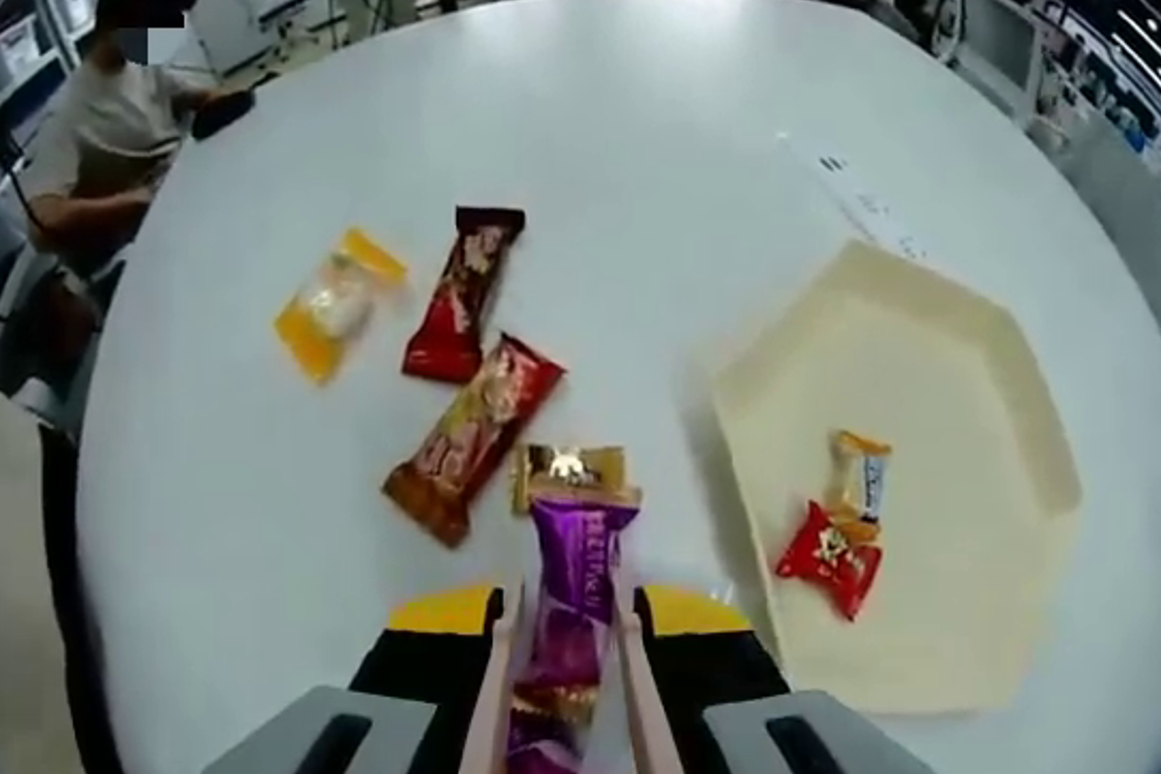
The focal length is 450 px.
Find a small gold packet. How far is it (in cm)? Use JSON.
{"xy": [545, 468], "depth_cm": 16.8}
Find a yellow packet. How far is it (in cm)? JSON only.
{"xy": [326, 314], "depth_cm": 19.2}
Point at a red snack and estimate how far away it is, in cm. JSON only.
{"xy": [444, 350], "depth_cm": 18.9}
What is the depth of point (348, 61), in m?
0.401
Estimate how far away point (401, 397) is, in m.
0.189
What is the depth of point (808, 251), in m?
0.219
